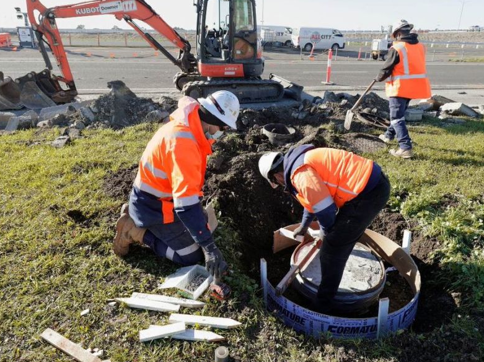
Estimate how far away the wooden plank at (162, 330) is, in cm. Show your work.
Endpoints: (138, 335), (185, 326)
Physical size ~ 35.1 cm
Apparent size = sqrt((185 - 138)**2 + (335 - 326)**2) = 48 px
Focal length ~ 360 px
Depth = focal length * physical size / apparent size = 360 * 35.1 / 48 = 263.2 cm
